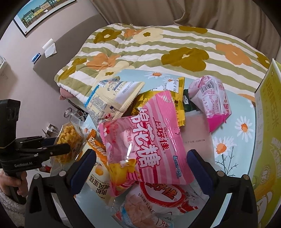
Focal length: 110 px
A string stretched from the shrimp-flake bag near (158, 198) to the pastry near (69, 140) would measure 16.6 cm.
The floral quilt near (158, 47) is at a depth of 61.1 cm.
Along the camera's viewing axis, the pink pouch near (211, 103) is 13.2 cm out.
